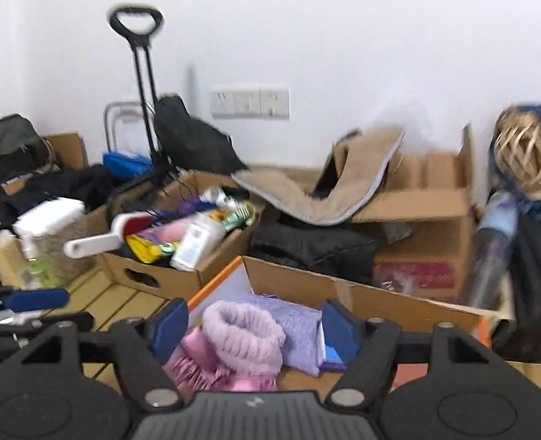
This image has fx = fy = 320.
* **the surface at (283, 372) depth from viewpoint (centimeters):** 33
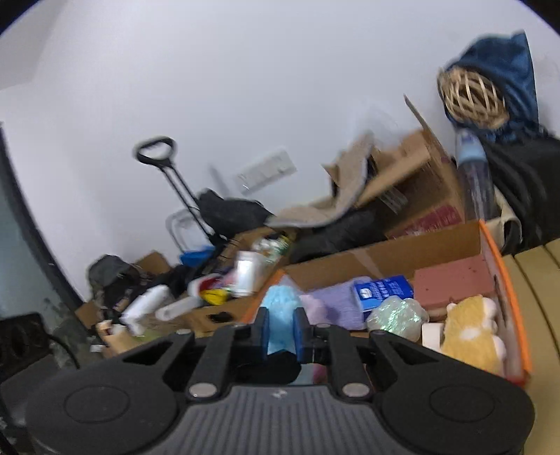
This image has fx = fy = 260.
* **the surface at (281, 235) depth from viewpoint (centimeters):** 65
